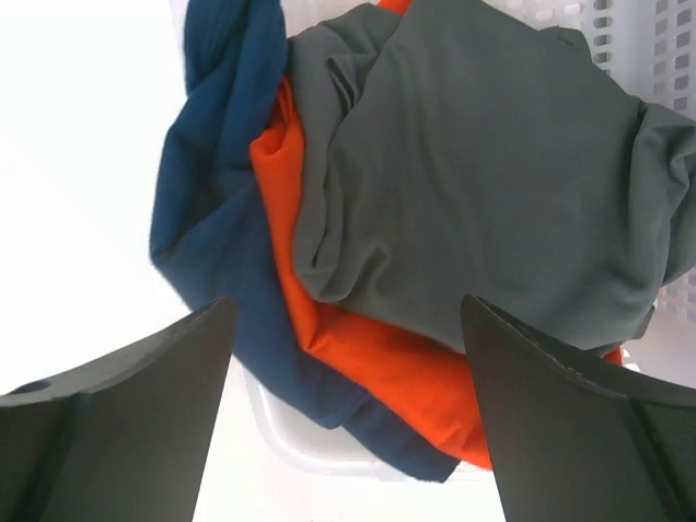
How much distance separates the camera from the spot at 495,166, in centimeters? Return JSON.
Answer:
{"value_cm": 23.2}
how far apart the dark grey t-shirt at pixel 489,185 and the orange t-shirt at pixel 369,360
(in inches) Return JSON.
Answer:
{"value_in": 4.5}
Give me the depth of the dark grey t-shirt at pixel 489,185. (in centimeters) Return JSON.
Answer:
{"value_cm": 23.0}
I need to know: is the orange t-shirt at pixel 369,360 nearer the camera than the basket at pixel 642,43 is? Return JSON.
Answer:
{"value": true}
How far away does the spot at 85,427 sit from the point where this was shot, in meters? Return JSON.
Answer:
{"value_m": 0.068}
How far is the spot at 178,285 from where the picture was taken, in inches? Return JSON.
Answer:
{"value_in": 6.9}
